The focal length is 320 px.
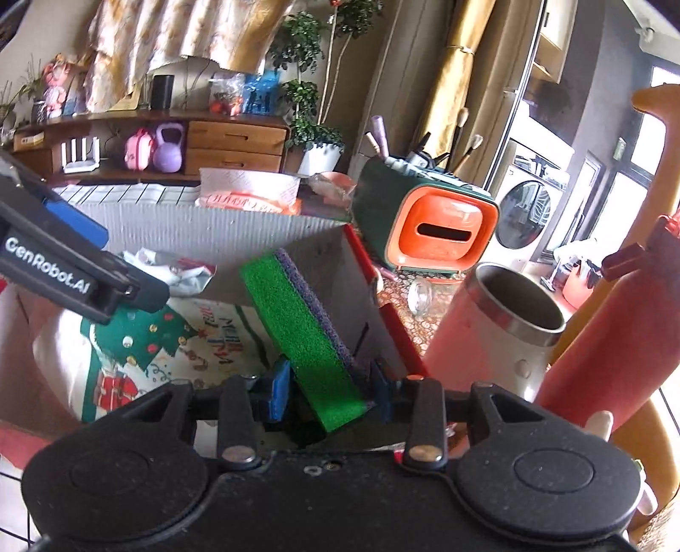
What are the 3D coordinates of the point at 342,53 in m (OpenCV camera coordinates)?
(0.046, -1.298, 1.381)

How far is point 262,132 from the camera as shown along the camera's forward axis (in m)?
1.447

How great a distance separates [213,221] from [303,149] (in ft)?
4.773

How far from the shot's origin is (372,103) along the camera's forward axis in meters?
1.503

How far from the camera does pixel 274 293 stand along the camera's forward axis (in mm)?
152

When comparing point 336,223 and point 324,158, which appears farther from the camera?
point 324,158

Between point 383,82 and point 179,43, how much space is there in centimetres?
113.9

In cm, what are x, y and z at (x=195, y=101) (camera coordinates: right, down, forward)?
(-83.1, -113.0, 151.7)

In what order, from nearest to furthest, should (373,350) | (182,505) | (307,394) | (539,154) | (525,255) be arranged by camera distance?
(182,505) → (307,394) → (373,350) → (539,154) → (525,255)

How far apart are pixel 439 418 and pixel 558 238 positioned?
2.699 metres

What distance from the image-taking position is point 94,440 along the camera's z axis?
0.165ft

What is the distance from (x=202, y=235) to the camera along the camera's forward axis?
0.870 ft

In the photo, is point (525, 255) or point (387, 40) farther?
point (525, 255)

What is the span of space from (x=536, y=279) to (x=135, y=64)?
305.8 cm

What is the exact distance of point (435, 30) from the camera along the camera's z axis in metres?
1.141

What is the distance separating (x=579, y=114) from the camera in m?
1.395

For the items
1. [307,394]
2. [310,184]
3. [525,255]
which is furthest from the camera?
[525,255]

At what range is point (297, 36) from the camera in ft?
3.916

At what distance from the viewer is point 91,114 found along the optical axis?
4.002 feet

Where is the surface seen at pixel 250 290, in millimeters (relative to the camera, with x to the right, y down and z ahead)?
(-42, 0, 153)

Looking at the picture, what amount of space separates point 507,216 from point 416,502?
6.475 feet

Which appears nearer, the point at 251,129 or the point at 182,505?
the point at 182,505

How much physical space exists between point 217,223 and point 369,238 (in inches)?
9.65
